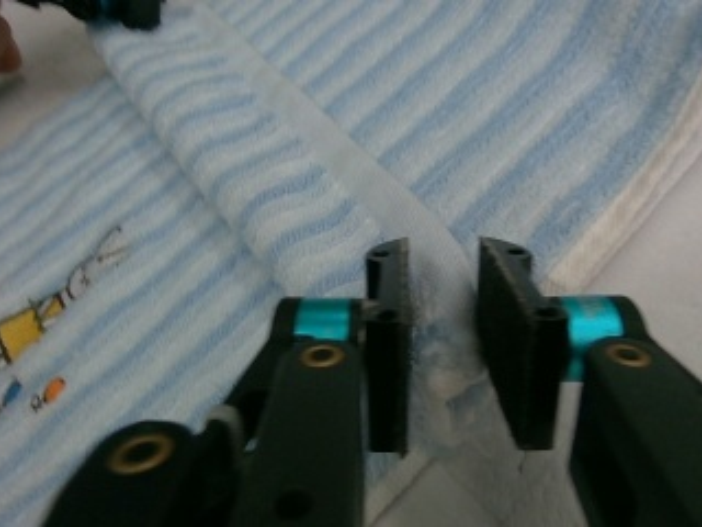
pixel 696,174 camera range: 4.6 in.
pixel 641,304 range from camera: 4.2 in.
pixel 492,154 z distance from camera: 5.4 in.
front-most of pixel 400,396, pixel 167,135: Pixel 400,396.
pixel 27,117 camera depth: 10.6 in.
